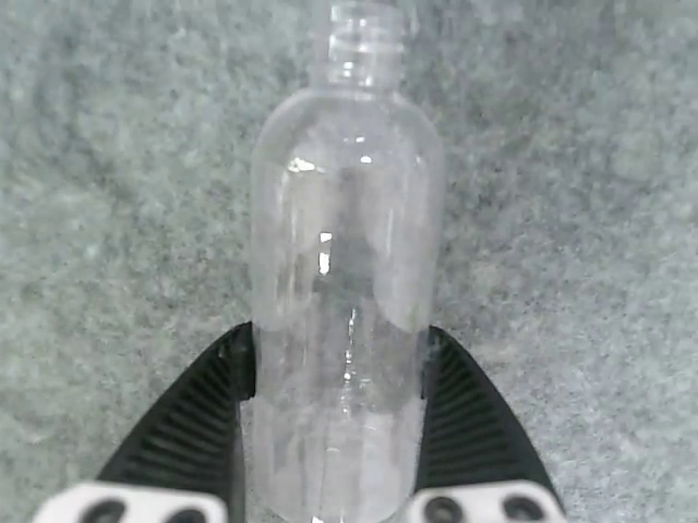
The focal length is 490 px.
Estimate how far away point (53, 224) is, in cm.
12.7
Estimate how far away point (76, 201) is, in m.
0.126
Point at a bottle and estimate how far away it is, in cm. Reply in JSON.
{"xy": [347, 160], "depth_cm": 11.8}
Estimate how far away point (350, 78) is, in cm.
11.4
